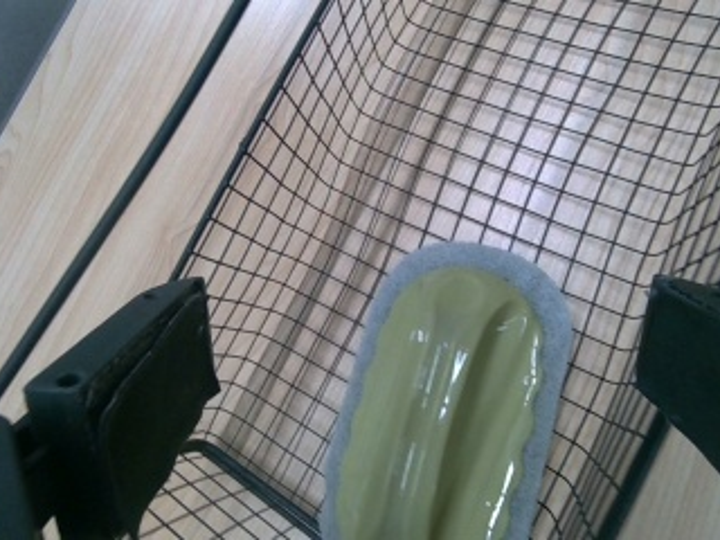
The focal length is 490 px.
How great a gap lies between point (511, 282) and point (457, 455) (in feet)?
0.214

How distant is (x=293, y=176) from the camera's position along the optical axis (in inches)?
9.89

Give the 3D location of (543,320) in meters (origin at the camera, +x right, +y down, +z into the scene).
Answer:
(0.066, 0.018, 0.175)

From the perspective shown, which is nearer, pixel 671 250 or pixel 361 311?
pixel 671 250

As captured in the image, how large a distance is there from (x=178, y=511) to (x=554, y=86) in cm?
26.6

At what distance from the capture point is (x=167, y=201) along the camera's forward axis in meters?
0.276

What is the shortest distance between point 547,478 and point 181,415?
0.155 metres

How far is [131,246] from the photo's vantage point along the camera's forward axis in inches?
10.96

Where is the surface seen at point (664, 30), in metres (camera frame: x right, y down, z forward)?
(0.132, -0.104, 0.206)

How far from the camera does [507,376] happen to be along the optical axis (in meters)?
0.167

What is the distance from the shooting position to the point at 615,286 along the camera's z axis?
19.1cm

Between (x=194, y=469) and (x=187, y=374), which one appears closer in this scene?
(x=187, y=374)

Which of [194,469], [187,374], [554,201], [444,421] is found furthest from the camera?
[194,469]

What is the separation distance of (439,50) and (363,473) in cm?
19.8

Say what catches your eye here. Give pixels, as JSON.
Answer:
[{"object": "black wire basket", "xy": [570, 113]}]

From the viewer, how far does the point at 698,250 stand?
0.182 metres

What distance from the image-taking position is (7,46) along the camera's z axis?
1323 millimetres

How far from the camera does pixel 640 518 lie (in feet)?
0.567
